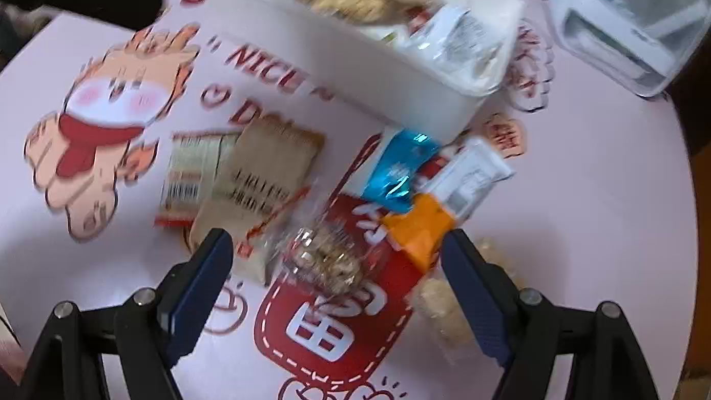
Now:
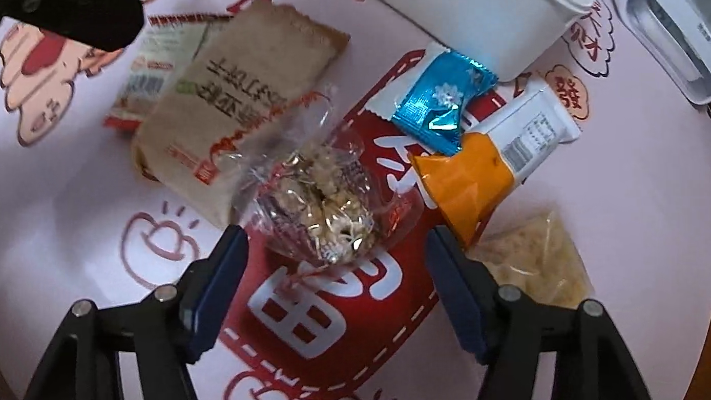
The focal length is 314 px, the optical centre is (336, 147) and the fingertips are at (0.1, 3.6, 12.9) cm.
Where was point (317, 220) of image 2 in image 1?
[322, 270]
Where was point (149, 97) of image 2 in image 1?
[188, 201]
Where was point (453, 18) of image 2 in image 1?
[399, 107]
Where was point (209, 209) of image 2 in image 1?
[250, 274]
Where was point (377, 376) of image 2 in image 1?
[381, 367]
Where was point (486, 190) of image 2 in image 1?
[434, 232]
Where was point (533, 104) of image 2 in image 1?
[468, 160]
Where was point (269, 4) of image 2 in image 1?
[261, 116]
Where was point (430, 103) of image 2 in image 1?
[388, 179]
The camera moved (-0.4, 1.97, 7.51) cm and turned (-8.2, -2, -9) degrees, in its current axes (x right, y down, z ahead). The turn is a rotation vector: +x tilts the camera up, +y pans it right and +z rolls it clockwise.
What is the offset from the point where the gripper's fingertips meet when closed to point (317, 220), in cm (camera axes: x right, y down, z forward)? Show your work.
Match in image 1: (322, 270)
Lens distortion: small
Without the rotation = (322, 270) rotated by (8.2, 2, 9) degrees = (319, 218)
Shift in x = 319 - 317 = 2 px, too small to triangulate
Estimated depth: about 11.7 cm
Right of the camera = (x - centre x) * depth / focal length = (317 - 336) * 11.7 / 314 = -0.7 cm
Down from the camera = (y - centre y) * depth / focal length = (220 - 147) * 11.7 / 314 = 2.7 cm
Offset = (right, down, depth) - fingertips = (-0.7, 2.7, 11.7) - (0.1, 3.6, 12.9) = (-0.8, -0.9, -1.2) cm
Between the fingers? maybe
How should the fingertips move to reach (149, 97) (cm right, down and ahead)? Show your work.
Match in image 1: (188, 201)
Lens distortion: too large to triangulate
Estimated depth: about 14.9 cm
Right of the camera: about -10.3 cm
Down from the camera: about -2.8 cm
Offset = (right, down, depth) - fingertips = (-10.3, -2.8, 14.9) - (0.1, 3.6, 12.9) = (-10.4, -6.4, 2.0) cm
Between the fingers? no
